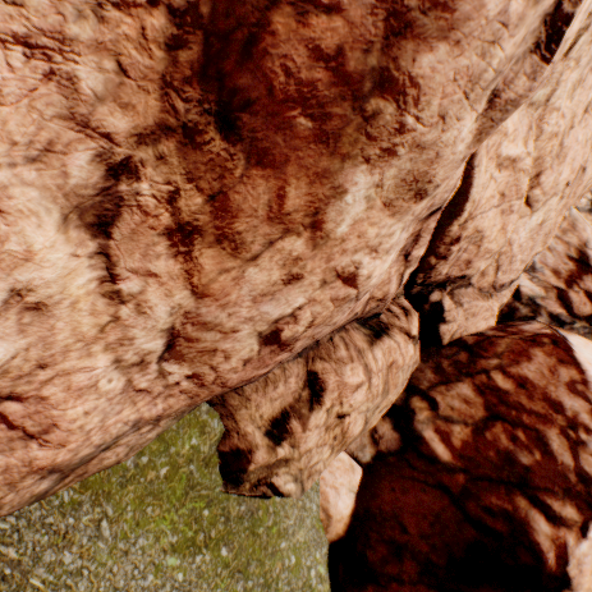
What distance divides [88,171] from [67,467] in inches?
87.1

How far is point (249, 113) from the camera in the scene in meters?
1.94

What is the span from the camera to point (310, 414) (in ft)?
13.2

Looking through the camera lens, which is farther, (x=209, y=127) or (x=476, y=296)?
(x=476, y=296)

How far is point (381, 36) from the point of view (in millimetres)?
1822

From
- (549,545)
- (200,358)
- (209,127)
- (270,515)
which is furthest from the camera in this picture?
(549,545)

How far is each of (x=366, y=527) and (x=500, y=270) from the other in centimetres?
427

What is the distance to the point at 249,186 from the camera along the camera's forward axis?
2174 millimetres

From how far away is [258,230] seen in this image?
2.36 m

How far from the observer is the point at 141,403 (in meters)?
2.96

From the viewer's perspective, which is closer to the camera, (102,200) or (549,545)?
(102,200)

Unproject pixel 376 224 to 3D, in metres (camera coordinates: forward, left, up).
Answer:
(2.64, -0.49, 0.45)

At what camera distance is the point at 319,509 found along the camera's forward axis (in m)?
4.67

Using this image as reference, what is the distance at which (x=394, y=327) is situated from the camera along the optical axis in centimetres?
522

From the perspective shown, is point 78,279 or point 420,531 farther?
point 420,531

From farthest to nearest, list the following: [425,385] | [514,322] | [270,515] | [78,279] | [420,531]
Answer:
[514,322] > [425,385] > [420,531] > [270,515] > [78,279]

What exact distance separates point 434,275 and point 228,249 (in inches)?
147

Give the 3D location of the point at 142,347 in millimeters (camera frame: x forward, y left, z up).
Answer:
(2614, 1022, -338)

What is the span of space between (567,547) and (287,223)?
4509 millimetres

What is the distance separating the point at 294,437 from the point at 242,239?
92.5 inches

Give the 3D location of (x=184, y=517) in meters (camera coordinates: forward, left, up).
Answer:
(3.52, 0.99, -1.95)

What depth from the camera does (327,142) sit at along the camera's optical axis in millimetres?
2071

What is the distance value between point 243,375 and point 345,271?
3.82 ft
